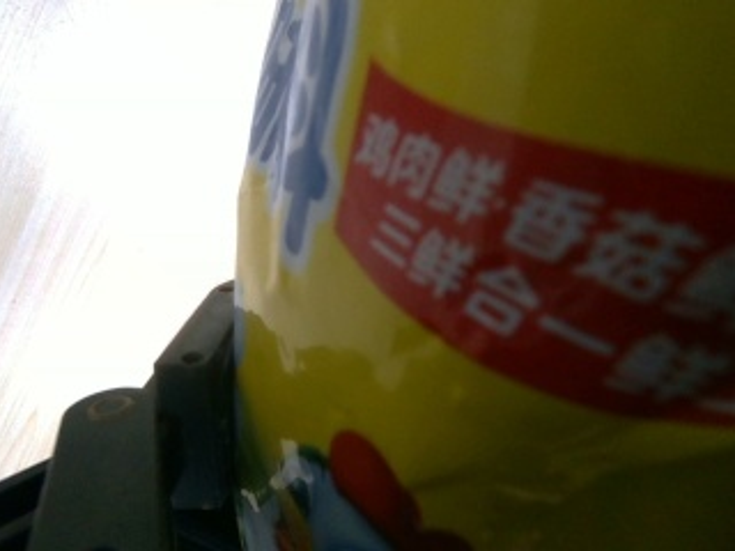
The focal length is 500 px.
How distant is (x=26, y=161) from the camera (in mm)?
169

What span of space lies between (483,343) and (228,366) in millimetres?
51

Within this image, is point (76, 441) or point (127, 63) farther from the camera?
point (127, 63)

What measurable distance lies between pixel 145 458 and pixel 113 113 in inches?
7.42

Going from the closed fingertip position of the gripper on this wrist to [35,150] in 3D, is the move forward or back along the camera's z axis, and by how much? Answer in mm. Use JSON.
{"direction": "forward", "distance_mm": 60}

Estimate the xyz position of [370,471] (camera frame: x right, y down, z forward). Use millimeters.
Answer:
(0, 24, 61)

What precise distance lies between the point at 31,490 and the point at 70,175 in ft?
0.493

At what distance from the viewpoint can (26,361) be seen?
0.192 metres

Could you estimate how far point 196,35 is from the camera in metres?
0.215

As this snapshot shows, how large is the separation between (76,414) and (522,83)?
7.7cm

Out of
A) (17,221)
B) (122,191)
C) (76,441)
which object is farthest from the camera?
(122,191)

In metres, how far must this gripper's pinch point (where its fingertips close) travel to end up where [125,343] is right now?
0.201

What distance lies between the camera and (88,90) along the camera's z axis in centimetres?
19.4

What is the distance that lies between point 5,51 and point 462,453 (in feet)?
0.588

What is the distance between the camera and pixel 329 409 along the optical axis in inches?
2.51

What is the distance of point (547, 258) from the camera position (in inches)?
1.86

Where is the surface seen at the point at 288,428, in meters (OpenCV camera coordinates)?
(-0.011, 0.021, 0.070)

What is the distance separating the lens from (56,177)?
0.610 feet

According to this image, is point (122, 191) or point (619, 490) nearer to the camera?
point (619, 490)

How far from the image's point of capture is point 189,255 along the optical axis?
0.842 feet

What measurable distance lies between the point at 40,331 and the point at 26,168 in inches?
2.62

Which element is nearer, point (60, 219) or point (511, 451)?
point (511, 451)

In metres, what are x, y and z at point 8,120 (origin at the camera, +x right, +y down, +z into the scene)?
(-0.116, -0.050, 0.157)

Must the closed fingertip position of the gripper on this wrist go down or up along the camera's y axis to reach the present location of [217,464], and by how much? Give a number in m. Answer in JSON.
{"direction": "down", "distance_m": 0.026}

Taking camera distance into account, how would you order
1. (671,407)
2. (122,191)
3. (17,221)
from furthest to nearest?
(122,191), (17,221), (671,407)

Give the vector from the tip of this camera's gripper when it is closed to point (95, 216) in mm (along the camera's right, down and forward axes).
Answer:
(-125, -32, 101)

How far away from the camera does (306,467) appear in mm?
68
